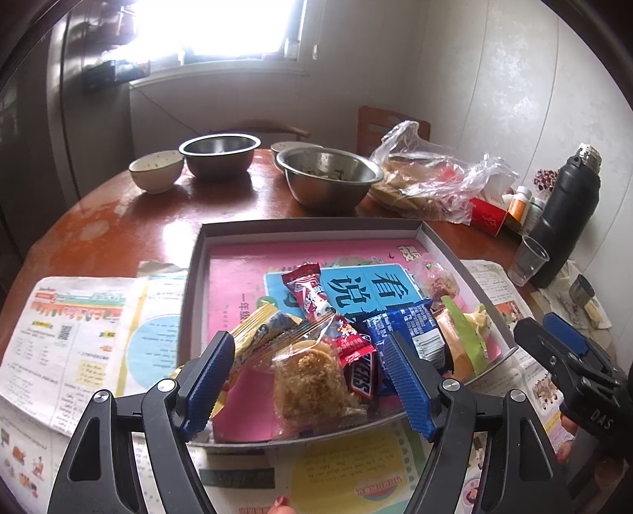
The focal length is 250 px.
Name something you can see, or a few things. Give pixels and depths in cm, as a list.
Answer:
- chocolate bar (359, 374): 15.9 cm
- tray (309, 230): 30.2 cm
- blue packet (413, 328): 16.8 cm
- cake packet (313, 382): 13.1 cm

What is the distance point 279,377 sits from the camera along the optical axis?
0.134m

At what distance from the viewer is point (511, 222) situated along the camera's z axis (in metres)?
0.445

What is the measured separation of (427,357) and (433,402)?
99 millimetres

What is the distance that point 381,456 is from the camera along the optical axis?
0.136 metres

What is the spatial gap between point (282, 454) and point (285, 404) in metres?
0.050

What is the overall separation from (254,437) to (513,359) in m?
0.294

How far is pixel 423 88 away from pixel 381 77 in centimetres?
24.2

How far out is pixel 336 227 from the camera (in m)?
0.311

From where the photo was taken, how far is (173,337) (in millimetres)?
187

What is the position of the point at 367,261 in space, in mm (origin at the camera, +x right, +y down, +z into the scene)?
(61, 5, 296)

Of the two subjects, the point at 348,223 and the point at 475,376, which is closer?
the point at 475,376

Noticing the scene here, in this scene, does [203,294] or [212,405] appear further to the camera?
[203,294]

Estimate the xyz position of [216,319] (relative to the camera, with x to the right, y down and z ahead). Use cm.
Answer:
(-8.7, 5.4, 20.0)

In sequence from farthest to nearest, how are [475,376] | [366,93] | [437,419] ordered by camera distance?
[366,93] > [475,376] > [437,419]

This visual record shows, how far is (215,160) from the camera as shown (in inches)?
15.40

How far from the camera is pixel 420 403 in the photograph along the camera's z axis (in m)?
0.068

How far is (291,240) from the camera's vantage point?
29.9cm
